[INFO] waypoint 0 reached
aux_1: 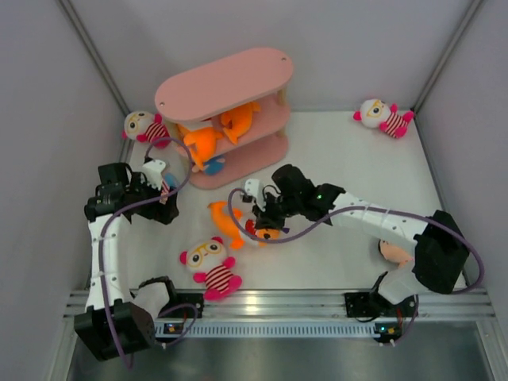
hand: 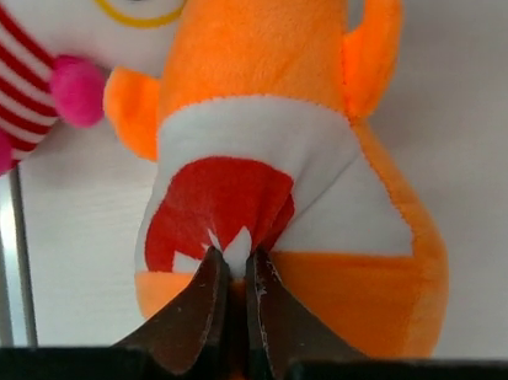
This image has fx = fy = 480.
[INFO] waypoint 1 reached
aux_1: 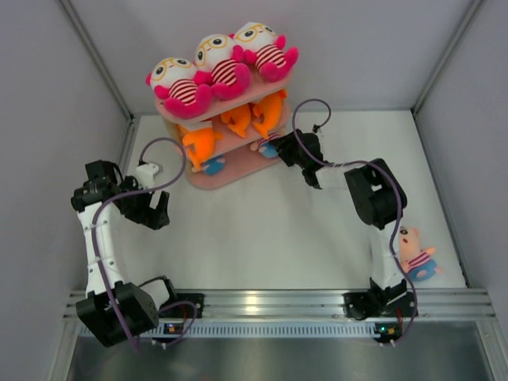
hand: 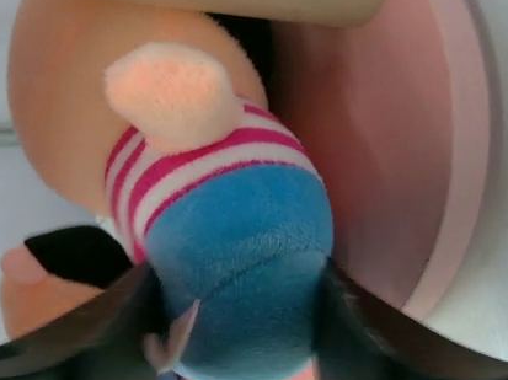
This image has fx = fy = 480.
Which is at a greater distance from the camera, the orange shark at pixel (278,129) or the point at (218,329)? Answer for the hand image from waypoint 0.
orange shark at pixel (278,129)
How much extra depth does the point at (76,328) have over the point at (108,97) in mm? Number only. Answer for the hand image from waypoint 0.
113
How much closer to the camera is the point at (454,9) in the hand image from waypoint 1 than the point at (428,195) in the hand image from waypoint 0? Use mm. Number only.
141
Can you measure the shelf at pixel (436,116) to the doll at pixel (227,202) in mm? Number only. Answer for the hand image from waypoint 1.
62
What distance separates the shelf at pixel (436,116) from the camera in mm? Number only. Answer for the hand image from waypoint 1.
131
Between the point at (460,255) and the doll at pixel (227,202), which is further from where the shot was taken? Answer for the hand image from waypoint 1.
point at (460,255)
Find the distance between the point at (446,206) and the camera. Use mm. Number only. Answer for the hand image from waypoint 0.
273
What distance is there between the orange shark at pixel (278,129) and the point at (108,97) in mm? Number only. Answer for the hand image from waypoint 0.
69
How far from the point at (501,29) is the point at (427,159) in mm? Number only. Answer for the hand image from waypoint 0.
85
